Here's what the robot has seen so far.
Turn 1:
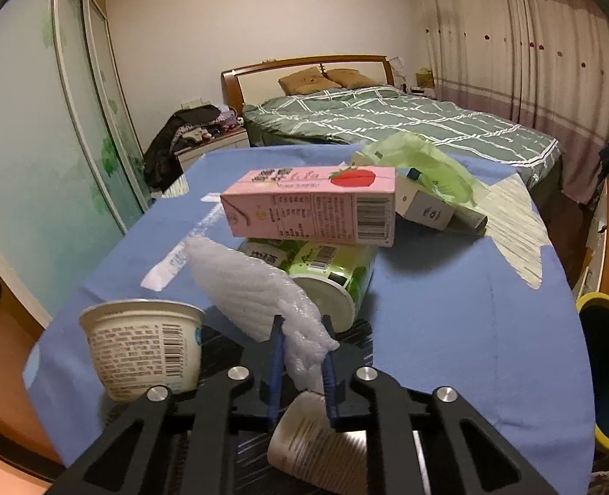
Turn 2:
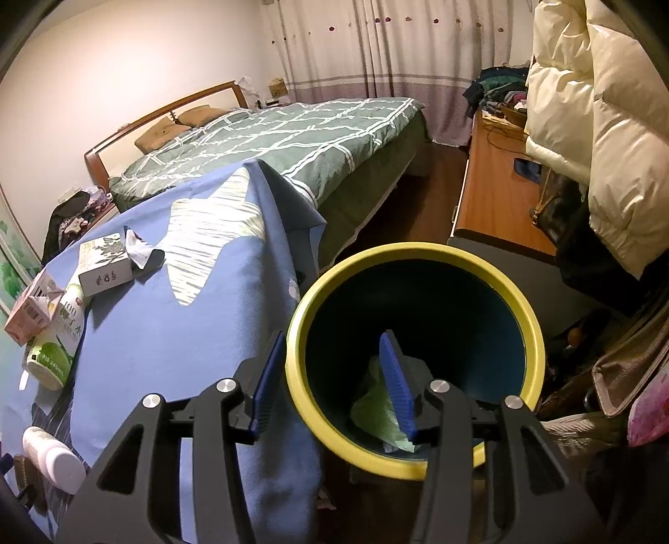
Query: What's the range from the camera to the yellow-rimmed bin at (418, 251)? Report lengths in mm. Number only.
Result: 272
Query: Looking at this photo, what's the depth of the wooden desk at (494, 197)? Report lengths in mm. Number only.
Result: 545
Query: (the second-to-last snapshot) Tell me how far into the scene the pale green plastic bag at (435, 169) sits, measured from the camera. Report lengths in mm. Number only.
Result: 215
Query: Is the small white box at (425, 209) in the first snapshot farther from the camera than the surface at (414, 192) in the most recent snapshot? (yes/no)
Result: no
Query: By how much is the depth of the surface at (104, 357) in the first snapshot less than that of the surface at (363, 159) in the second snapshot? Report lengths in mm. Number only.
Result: 866
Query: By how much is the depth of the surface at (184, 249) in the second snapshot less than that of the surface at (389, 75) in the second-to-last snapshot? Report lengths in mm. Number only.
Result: 2241
